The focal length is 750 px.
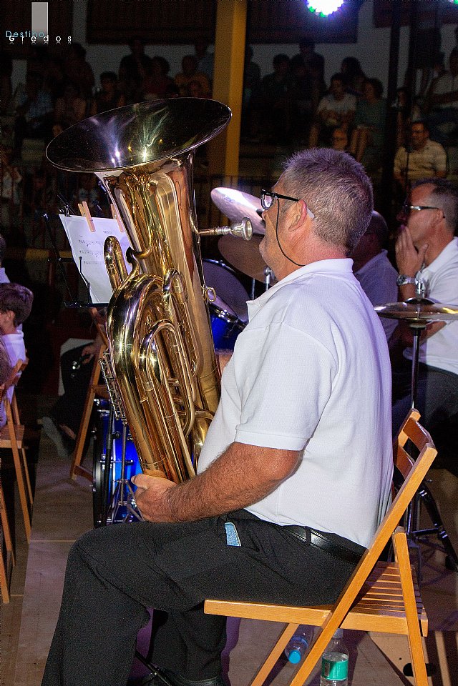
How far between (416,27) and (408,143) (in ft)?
3.43

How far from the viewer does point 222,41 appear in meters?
7.61

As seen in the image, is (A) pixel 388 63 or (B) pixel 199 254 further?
(A) pixel 388 63

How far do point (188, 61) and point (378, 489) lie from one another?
673 centimetres

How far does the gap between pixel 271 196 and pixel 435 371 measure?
2199 mm

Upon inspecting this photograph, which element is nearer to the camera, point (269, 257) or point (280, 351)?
point (280, 351)

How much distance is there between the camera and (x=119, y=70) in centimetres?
752

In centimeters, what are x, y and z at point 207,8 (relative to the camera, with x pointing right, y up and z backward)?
(-22, 339, -765)

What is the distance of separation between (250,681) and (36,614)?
0.90 meters

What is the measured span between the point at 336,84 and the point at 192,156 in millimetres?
5744

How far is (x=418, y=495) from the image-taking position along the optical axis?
11.3ft

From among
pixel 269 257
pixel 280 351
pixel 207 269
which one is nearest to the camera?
pixel 280 351

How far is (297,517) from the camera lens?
1.70m

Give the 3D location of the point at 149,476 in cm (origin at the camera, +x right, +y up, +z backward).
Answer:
(-20, -33, -188)

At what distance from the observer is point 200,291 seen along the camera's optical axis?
2.22m

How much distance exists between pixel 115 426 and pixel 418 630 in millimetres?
1941

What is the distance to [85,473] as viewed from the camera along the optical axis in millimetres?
4477

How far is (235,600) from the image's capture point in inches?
68.2

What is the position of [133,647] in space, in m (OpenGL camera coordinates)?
(-0.22, -0.71, -1.74)

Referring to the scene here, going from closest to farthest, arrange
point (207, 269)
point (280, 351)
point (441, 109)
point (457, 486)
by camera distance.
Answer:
point (280, 351)
point (207, 269)
point (457, 486)
point (441, 109)

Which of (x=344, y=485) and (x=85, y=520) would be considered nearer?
(x=344, y=485)

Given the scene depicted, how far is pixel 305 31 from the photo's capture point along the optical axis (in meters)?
7.46

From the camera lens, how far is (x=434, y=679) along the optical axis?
2.47 meters
